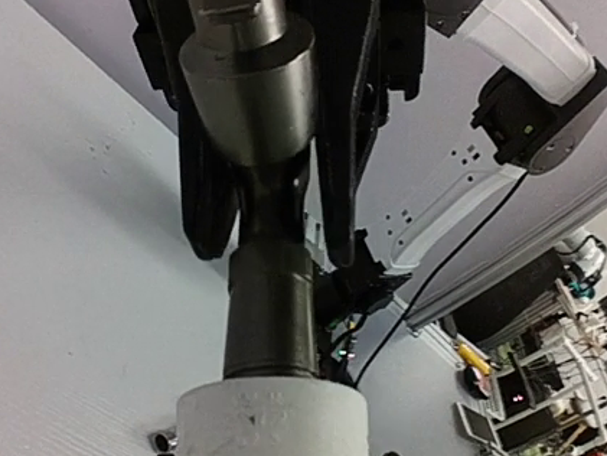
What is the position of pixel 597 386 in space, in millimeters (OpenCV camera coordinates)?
(1460, 779, 2055)

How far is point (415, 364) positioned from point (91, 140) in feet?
2.062

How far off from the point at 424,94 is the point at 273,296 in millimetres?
619

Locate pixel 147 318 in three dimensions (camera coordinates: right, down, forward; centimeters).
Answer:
(-15.1, 8.8, 45.5)

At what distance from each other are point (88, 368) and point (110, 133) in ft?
1.028

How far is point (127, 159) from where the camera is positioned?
570 millimetres

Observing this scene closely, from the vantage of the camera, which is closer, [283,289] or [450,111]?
[283,289]

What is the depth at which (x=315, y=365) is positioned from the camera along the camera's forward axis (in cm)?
9.5

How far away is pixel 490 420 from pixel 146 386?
76.0 cm

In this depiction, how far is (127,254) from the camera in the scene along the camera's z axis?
0.485m

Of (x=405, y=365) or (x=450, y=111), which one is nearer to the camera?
(x=450, y=111)

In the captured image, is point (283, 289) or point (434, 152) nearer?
point (283, 289)

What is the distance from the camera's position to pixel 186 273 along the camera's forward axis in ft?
1.764

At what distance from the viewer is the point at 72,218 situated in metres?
0.449

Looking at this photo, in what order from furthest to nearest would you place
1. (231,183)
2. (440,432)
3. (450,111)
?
(440,432), (450,111), (231,183)

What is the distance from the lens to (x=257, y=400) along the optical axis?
0.080 meters

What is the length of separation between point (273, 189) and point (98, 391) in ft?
1.098

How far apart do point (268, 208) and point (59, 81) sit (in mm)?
558

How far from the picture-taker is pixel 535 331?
9.277ft

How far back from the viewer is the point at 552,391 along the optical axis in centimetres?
232.4

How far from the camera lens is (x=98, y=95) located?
59.4cm

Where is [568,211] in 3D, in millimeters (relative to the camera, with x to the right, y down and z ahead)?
(439, -26, 733)

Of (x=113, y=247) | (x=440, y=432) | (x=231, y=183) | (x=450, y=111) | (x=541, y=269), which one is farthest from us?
(x=541, y=269)
